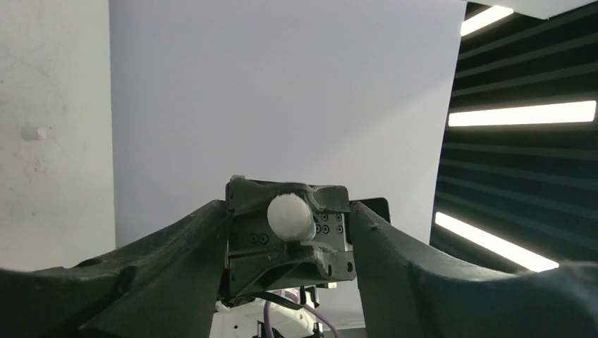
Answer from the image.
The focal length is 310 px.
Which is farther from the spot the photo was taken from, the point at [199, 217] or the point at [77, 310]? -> the point at [199, 217]
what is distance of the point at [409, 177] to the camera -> 37.6 in
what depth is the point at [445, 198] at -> 119.4 in
